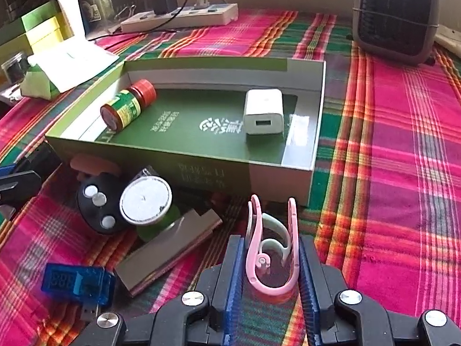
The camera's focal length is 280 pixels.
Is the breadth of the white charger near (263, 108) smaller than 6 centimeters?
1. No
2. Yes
2
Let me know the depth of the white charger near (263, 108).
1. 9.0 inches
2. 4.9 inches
1
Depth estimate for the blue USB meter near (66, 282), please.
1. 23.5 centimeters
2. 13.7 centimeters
2
